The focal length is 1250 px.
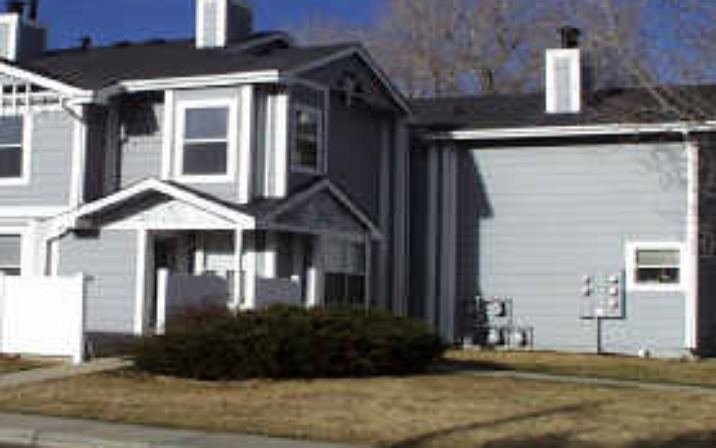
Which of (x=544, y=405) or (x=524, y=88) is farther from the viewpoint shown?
(x=524, y=88)

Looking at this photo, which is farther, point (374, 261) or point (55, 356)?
point (374, 261)

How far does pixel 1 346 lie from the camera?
20.9 m

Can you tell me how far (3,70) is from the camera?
25.1 m

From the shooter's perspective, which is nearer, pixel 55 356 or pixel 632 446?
pixel 632 446

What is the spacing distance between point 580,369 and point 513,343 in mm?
6044

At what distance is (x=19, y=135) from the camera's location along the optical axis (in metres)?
25.3

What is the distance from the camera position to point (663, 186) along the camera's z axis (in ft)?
88.0

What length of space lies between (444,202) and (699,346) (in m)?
6.19

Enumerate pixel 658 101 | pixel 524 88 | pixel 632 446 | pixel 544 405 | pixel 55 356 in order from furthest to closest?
pixel 524 88 > pixel 658 101 > pixel 55 356 > pixel 544 405 > pixel 632 446

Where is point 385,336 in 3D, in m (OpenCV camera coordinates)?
(0.38, 1.62, 18.33)

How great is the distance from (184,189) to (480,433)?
10.7 metres

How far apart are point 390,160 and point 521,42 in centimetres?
2183

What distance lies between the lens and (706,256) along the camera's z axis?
26999mm

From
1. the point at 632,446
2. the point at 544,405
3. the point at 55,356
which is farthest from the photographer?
the point at 55,356

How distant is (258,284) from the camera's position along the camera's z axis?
2184 centimetres

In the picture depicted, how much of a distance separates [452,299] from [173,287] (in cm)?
948

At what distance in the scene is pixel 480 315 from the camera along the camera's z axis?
1108 inches

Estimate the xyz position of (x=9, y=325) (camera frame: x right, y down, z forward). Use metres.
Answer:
(-5.92, 1.74, 20.84)

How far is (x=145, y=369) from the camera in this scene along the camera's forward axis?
18412mm

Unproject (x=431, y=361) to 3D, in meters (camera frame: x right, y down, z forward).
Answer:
(1.11, 2.13, 19.64)

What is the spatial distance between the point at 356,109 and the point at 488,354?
5.95 m

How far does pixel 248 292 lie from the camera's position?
2231 cm
